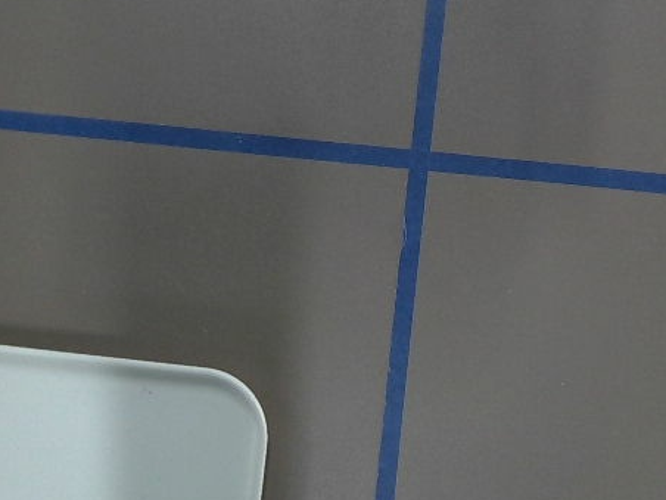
Question: What is the distance between pixel <145, 483> and pixel <270, 444>, measured point to point in cm?
Answer: 6.7 cm.

Question: What depth does the camera see pixel <646, 266> at in cm?
Answer: 34.5 cm.

Question: I need to know if pixel <145, 483> is closer than 24 cm to the camera. Return a boolean.
Answer: False

